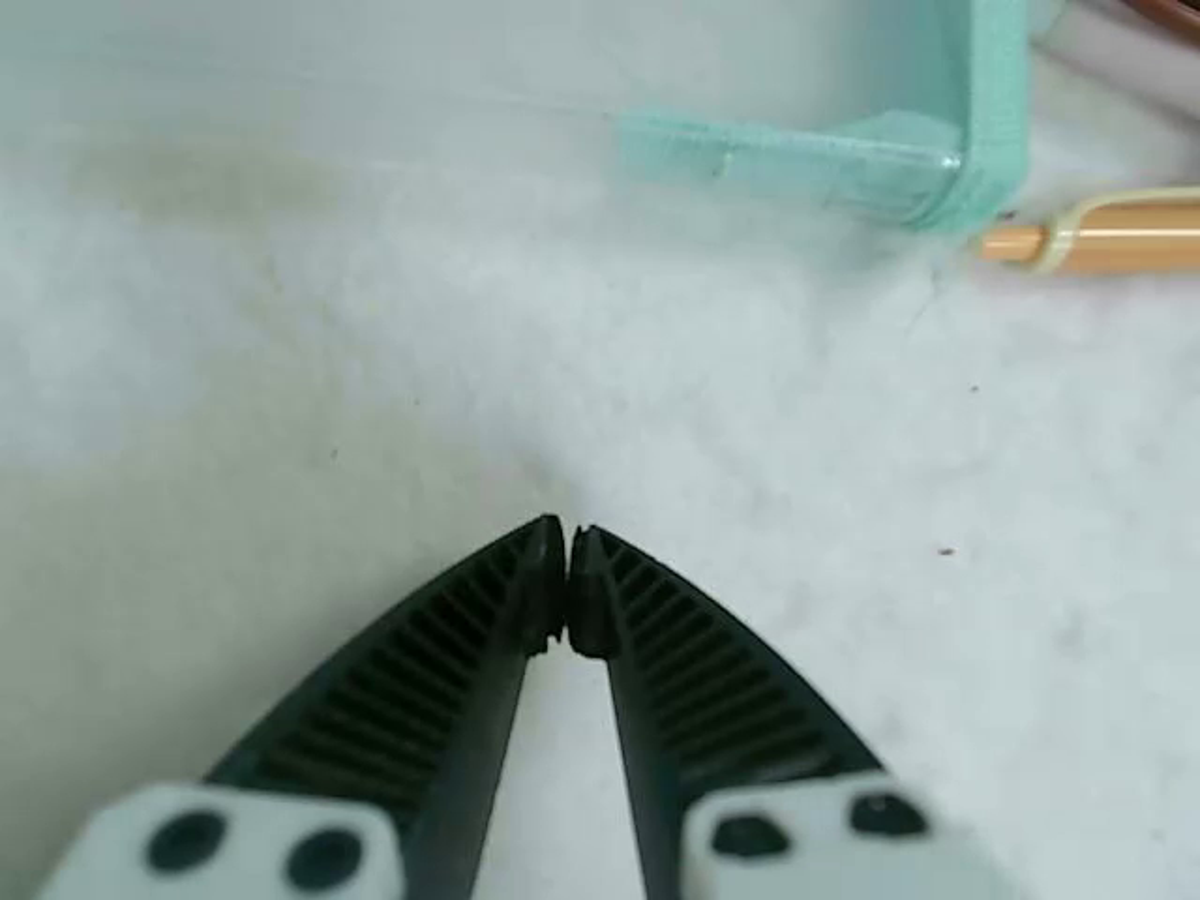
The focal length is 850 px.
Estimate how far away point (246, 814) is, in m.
0.076
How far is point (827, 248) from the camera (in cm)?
19.2
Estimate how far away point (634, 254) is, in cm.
18.9
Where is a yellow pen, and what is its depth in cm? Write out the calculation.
Location: (1107, 235)
Edges: (1086, 200), (1089, 275)
Size in the image = √((1089 − 1086)² + (275 − 200)²) = 75 px
Real size ≈ 1.6 cm
Distance from the camera = focal length × real size / size in the image = 850 × 1.6 / 75 = 18.1 cm
